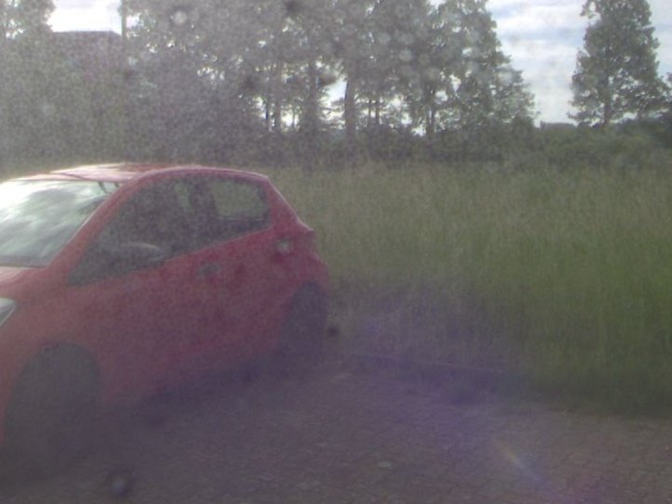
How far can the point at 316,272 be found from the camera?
6.79 m

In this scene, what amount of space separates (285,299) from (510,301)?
5.85 feet

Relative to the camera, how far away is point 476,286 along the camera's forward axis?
7.40 meters

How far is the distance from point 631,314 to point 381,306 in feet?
7.33

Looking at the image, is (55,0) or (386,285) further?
(55,0)

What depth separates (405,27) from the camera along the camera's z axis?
162 ft

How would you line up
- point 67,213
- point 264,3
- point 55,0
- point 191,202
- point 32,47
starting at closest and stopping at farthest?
point 191,202 → point 67,213 → point 264,3 → point 55,0 → point 32,47

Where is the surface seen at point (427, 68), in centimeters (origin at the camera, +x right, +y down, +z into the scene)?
(498, -980, 5040)

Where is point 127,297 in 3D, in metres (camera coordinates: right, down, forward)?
(-1.14, 0.24, 4.92)

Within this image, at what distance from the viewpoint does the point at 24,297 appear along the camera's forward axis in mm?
4361

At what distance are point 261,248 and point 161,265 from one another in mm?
1290

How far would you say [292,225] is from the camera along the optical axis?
665 cm

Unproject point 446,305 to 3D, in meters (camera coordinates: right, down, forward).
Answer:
(0.84, 0.39, 7.32)

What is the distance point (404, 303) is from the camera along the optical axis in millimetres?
8291

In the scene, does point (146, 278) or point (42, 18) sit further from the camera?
point (42, 18)

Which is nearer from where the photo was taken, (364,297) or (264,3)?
(364,297)

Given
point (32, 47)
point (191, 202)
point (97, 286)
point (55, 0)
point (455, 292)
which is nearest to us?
point (97, 286)

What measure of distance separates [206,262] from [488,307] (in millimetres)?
2653

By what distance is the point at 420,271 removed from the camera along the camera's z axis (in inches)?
314

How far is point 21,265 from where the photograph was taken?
4.66m

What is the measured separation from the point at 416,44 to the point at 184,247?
47.9 meters

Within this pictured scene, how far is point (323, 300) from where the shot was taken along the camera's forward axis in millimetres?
6986

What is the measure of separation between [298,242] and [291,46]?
56041 mm
